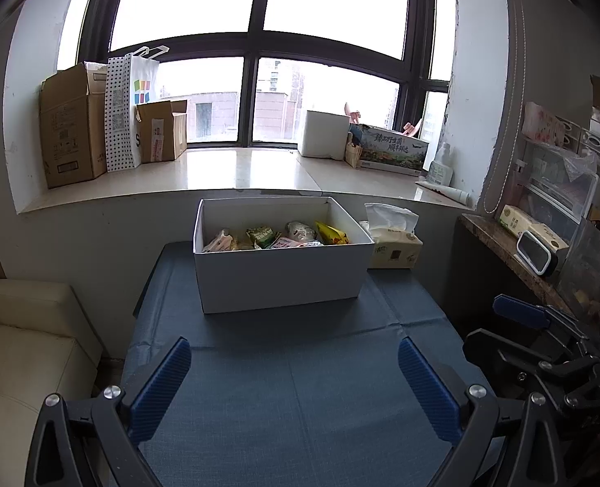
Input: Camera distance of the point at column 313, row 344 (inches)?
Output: about 14.3 in
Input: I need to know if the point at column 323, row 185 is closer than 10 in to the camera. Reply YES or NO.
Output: NO
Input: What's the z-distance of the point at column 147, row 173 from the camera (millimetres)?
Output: about 624 mm
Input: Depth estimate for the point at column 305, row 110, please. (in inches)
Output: about 32.7 in
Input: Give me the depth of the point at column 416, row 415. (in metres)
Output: about 0.262 m
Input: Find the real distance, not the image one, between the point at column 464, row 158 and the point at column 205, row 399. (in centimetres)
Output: about 99.6 cm
